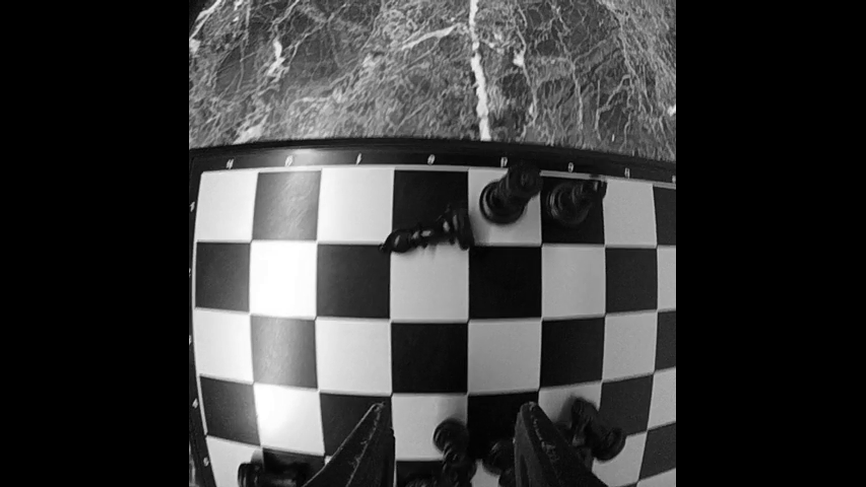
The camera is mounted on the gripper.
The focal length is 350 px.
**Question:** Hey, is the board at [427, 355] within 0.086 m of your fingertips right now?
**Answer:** Yes

